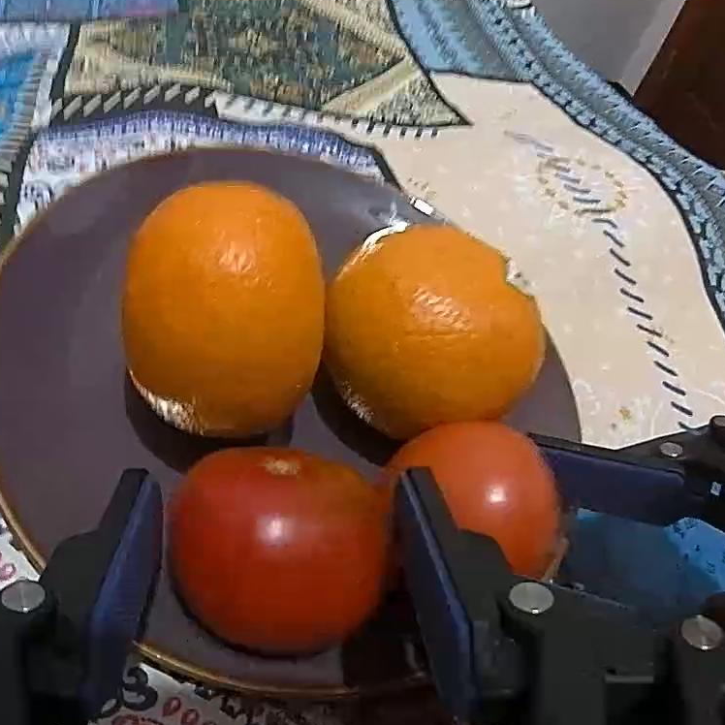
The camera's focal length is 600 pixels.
- When the orange at (224, 277) is dragged toward the photo's centre, which side of it leads, left or right?
A: right
B: left
- A
- The orange at (224, 277) sits toward which compass direction, east or west, if this photo was taken with the camera level and looking north?
A: west
B: east
- A
